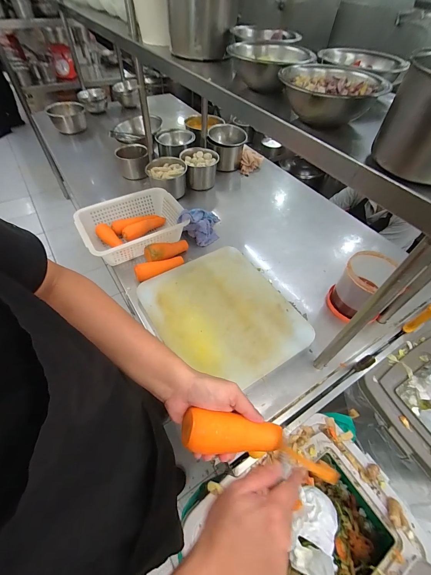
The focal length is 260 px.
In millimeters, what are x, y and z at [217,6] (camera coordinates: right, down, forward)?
(3, -558, 517)

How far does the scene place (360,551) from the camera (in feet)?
2.074

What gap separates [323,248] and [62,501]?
92.1 centimetres

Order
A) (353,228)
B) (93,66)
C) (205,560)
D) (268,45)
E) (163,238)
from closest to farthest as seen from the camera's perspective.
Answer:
1. (205,560)
2. (268,45)
3. (163,238)
4. (353,228)
5. (93,66)

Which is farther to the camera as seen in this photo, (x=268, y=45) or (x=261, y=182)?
(x=261, y=182)

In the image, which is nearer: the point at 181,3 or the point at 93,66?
the point at 181,3

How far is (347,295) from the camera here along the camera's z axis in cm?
67.6

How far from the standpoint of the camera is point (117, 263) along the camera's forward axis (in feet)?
2.650

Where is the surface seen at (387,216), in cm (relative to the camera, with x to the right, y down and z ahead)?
(86.4, -35.7, 131.1)

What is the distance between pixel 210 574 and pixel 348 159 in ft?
1.641

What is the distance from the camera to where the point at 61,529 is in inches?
8.30

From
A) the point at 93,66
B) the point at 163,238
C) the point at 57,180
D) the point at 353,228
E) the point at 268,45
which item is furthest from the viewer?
the point at 57,180

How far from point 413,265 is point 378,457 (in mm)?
743

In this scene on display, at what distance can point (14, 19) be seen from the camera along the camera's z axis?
1353 mm

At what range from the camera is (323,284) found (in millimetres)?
839

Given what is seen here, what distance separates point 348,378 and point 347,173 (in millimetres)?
483

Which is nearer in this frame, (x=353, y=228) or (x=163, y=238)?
(x=163, y=238)

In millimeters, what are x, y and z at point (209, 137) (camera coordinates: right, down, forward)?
(-24, -641, 1116)

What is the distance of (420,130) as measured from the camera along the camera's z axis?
28.4 cm

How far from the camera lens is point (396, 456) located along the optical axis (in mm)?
756

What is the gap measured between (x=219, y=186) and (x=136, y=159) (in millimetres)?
355

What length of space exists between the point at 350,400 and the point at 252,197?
0.843 meters

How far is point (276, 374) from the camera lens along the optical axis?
0.619 metres
